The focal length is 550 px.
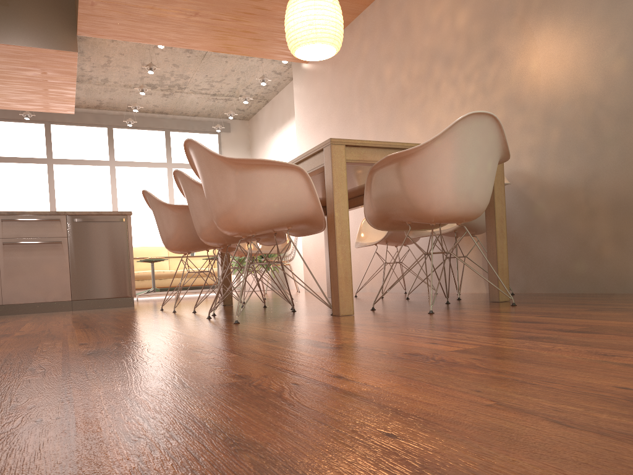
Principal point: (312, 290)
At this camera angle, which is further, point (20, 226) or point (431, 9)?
point (20, 226)

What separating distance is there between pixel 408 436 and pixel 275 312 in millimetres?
2448

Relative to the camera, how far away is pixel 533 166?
3.60 metres

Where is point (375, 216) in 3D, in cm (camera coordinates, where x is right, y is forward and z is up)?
(32, 275, 37)

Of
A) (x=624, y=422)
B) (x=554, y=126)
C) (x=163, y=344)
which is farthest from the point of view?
(x=554, y=126)

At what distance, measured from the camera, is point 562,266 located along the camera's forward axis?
3.43m

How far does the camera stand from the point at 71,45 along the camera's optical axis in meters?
5.57

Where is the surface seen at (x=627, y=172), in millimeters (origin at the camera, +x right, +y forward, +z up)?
(1736, 3010, 649)

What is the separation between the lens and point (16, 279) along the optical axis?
187 inches

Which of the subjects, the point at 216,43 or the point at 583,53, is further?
the point at 216,43

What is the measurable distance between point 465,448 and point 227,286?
3.86 meters

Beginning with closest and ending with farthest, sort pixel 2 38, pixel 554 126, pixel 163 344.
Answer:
pixel 163 344 < pixel 554 126 < pixel 2 38

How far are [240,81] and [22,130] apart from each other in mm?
3853

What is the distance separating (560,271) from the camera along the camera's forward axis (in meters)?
3.45

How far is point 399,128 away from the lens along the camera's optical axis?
4.97 metres

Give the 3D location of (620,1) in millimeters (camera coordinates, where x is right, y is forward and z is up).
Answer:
(1686, 2987, 1581)

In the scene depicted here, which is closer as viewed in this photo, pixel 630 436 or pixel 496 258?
pixel 630 436

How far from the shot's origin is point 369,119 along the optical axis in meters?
5.43

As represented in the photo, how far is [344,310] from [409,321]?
0.50 metres

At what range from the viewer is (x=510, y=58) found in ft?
12.2

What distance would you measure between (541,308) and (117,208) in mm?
8987

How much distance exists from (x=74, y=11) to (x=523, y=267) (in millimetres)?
5072

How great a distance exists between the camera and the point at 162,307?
15.0ft
